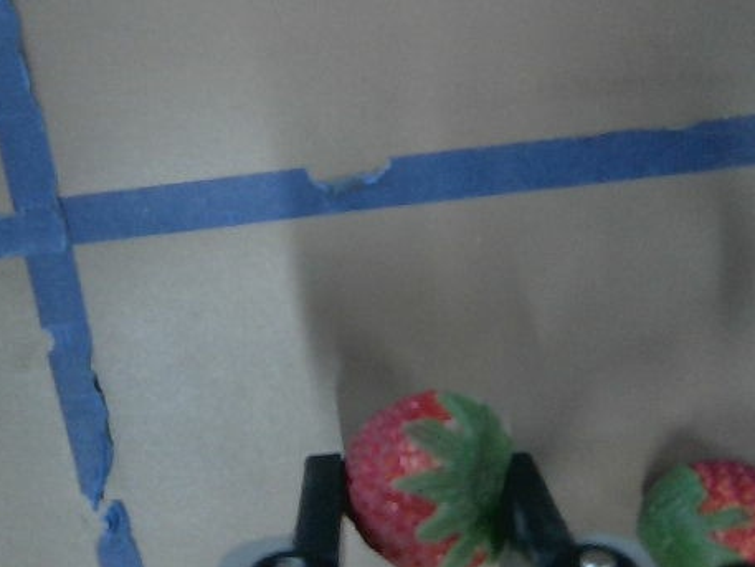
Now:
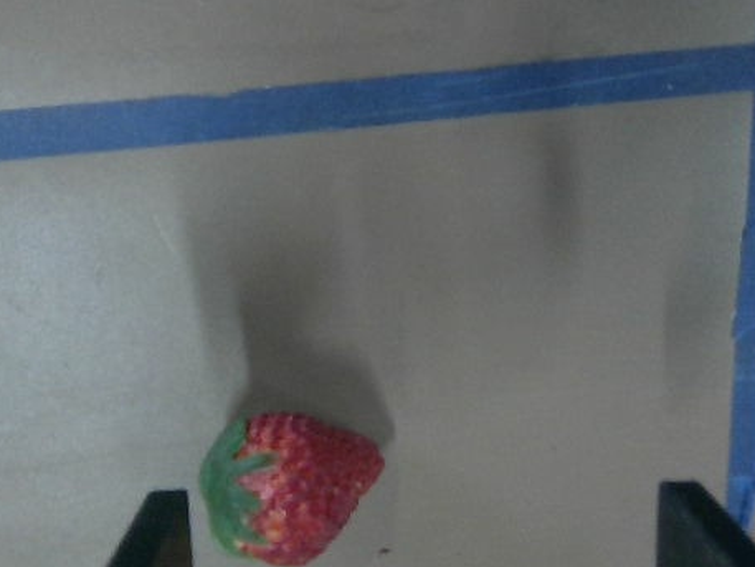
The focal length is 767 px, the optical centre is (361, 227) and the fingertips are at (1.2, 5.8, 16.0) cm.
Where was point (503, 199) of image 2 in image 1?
out of view
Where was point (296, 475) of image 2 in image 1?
out of view
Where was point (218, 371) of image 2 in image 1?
[641, 413]
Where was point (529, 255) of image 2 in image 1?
out of view
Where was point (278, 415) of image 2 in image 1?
[724, 463]
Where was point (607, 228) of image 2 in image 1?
out of view
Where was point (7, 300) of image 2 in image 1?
[451, 333]
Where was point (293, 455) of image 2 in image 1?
out of view
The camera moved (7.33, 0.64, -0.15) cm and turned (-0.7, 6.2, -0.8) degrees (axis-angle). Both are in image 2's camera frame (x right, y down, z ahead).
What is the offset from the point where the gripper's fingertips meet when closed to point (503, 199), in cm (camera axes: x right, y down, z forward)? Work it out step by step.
In image 1: out of view, so can't triangulate
Depth by eye: about 16.7 cm
Right of the camera = (x - centre x) * depth / focal length = (503 - 361) * 16.7 / 767 = 3.1 cm
Down from the camera = (y - centre y) * depth / focal length = (199 - 227) * 16.7 / 767 = -0.6 cm
Offset = (right, down, depth) - fingertips = (3.1, -0.6, 16.7) - (1.2, 5.8, 16.0) = (1.9, -6.4, 0.7) cm
Between the fingers? no
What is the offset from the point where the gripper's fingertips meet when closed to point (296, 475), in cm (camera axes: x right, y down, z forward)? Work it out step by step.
In image 1: out of view, so can't triangulate
Depth by eye: about 15.2 cm
Right of the camera = (x - centre x) * depth / focal length = (296 - 361) * 15.2 / 767 = -1.3 cm
Down from the camera = (y - centre y) * depth / focal length = (475 - 227) * 15.2 / 767 = 4.9 cm
Offset = (right, down, depth) - fingertips = (-1.3, 4.9, 15.2) - (1.2, 5.8, 16.0) = (-2.5, -0.9, -0.8) cm
Between the fingers? maybe
